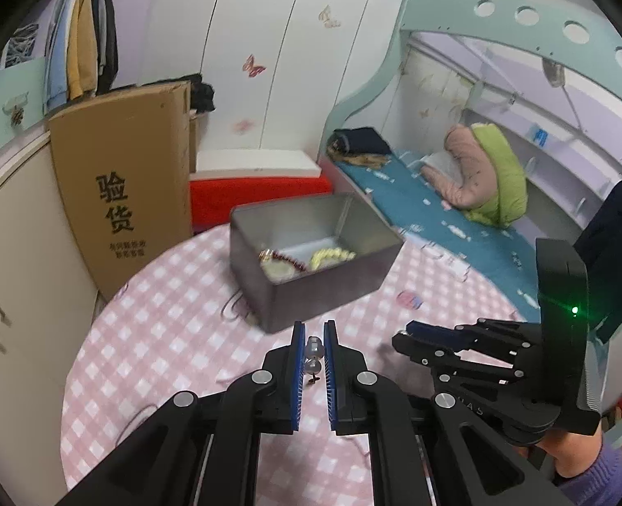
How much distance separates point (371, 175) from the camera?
1.317 metres

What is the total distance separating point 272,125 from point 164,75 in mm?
714

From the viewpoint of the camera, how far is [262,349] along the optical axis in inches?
7.75

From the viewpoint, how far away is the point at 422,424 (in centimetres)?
6.1

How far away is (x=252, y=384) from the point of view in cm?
7.3

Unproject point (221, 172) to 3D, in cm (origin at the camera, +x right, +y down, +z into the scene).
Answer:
(-42.7, -38.8, 112.2)

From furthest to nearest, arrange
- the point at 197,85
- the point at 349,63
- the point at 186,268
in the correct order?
the point at 349,63 → the point at 197,85 → the point at 186,268

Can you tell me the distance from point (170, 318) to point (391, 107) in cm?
177.2

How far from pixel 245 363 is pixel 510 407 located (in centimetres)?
19.1

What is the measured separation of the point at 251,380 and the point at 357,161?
56.02 inches

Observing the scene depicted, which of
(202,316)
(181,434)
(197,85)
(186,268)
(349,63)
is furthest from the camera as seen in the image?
(349,63)

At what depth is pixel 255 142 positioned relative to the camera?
1387 mm

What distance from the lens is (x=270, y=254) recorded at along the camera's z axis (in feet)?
0.902

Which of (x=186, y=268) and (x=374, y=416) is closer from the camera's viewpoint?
(x=374, y=416)

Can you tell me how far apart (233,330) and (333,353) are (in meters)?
0.138

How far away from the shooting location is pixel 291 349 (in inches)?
3.76

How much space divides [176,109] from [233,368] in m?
0.687

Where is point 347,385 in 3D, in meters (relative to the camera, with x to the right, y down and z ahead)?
(0.012, 0.044, 0.077)

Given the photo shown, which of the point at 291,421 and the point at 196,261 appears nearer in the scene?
the point at 291,421

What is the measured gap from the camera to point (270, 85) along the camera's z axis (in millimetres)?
1176

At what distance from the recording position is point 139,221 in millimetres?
700

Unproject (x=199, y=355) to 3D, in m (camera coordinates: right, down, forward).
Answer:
(-0.090, 0.082, 0.179)

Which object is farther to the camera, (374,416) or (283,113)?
(283,113)
